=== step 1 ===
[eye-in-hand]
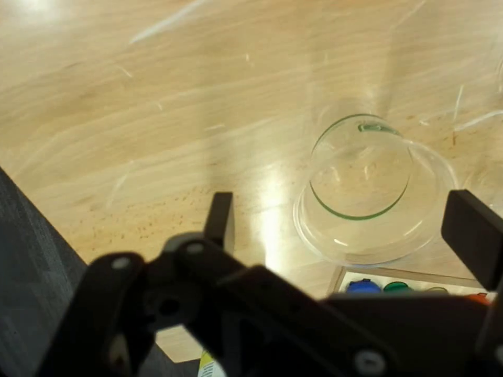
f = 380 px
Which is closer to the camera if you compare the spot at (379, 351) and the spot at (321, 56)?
the spot at (379, 351)
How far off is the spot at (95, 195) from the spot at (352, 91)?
around 9.7 inches
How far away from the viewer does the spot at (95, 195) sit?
around 14.5 inches
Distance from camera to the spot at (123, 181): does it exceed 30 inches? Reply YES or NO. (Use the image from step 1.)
NO
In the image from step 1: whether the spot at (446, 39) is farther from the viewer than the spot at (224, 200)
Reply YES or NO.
YES
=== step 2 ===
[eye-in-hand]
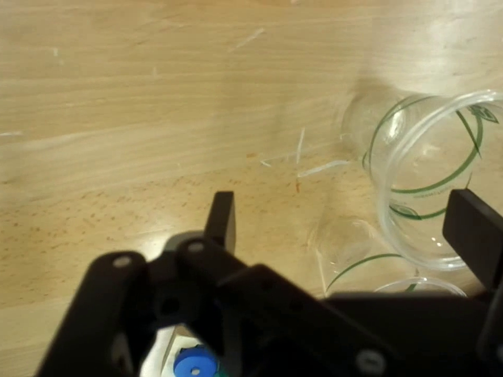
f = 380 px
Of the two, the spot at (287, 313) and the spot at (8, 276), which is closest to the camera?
the spot at (287, 313)
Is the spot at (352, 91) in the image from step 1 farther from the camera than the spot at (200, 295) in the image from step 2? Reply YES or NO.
YES
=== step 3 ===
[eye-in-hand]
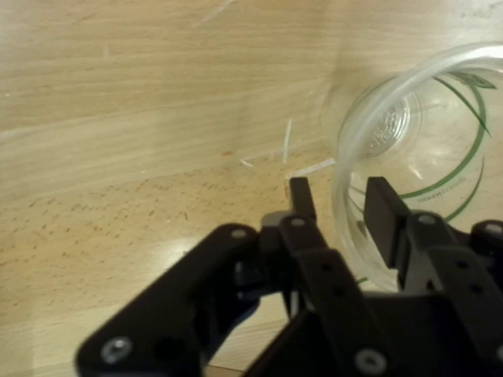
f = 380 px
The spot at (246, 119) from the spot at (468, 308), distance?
around 7.1 inches
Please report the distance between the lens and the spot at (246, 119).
around 9.3 inches
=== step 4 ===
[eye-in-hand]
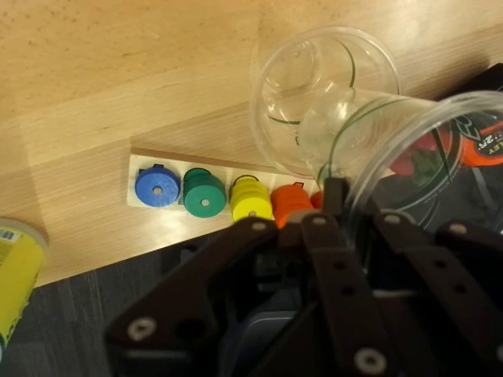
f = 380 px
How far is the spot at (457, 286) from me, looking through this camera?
around 3.4 inches
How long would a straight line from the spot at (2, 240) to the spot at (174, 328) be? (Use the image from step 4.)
around 12.8 inches
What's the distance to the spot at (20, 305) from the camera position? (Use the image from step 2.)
around 12.6 inches
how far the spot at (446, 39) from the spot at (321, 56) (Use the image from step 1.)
around 3.5 inches
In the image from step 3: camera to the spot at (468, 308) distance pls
around 3.0 inches
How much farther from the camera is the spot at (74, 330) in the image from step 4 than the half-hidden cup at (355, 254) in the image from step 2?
41.3 inches
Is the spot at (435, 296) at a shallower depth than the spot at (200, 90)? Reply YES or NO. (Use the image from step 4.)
YES
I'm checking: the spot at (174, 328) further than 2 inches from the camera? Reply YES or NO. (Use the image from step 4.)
YES
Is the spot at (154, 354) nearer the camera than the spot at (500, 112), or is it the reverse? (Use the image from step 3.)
the spot at (154, 354)
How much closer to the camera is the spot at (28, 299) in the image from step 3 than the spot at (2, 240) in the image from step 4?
2.8 inches
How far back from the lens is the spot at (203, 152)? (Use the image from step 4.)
around 13.9 inches
